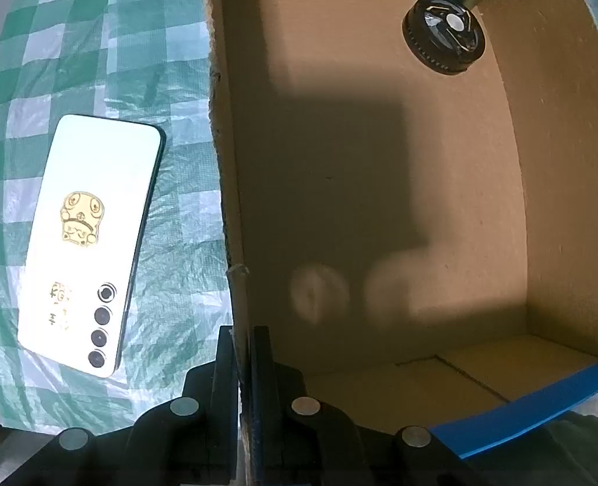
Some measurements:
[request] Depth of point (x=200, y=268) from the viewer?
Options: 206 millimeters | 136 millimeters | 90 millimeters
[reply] 206 millimeters
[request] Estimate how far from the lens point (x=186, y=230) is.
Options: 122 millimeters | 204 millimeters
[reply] 204 millimeters
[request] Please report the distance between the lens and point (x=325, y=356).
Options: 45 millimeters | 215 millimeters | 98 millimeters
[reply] 215 millimeters
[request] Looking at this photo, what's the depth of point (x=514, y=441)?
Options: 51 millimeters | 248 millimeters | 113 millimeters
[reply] 113 millimeters
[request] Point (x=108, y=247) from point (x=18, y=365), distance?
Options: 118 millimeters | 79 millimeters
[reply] 118 millimeters
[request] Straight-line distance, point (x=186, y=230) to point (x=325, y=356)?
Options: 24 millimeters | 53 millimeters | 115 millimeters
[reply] 115 millimeters
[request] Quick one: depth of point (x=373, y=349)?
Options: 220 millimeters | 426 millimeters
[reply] 220 millimeters
